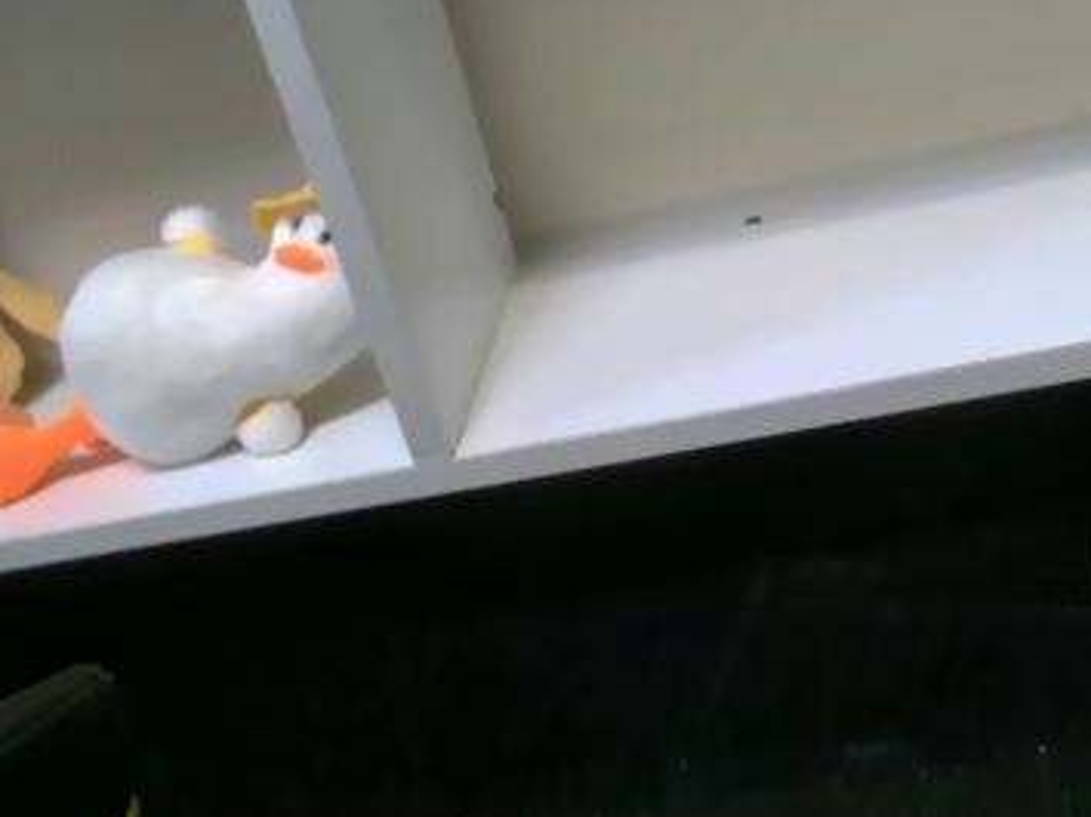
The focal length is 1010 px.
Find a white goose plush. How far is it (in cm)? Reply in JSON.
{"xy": [208, 334], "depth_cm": 33.3}
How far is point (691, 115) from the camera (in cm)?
47.4
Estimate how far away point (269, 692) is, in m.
0.383
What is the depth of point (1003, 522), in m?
0.366
